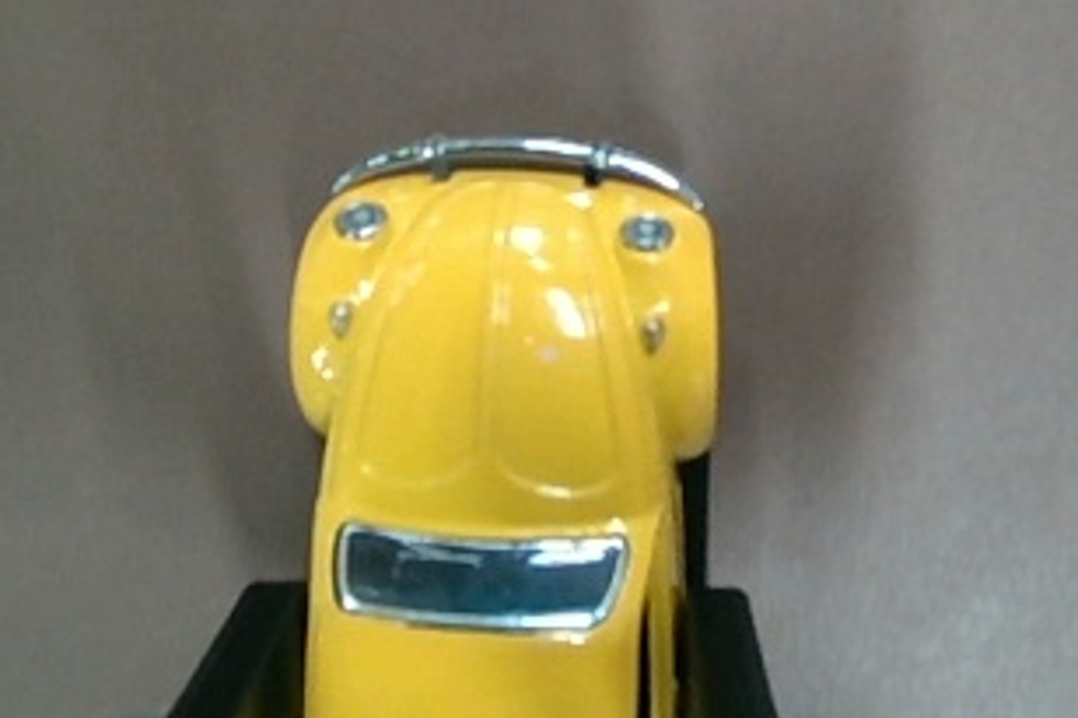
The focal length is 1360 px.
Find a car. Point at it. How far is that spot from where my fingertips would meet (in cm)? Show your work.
Where the fingertips would meet: pixel (503, 663), depth: about 16.4 cm
Car: pixel (502, 621), depth: about 13.3 cm
Ahead = object depth - fingertip depth = 13.3 - 16.4 = -3.1 cm
Right of the fingertips: about 0.2 cm
Down from the fingertips: about -1.5 cm
Straight-line distance = sqrt(ahead^2 + right^2 + down^2) = sqrt((-3.1)^2 + 0.2^2 + (-1.5)^2) = 3.4 cm
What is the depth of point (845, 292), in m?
0.161
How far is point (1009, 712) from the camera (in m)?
0.168
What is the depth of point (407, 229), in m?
0.141
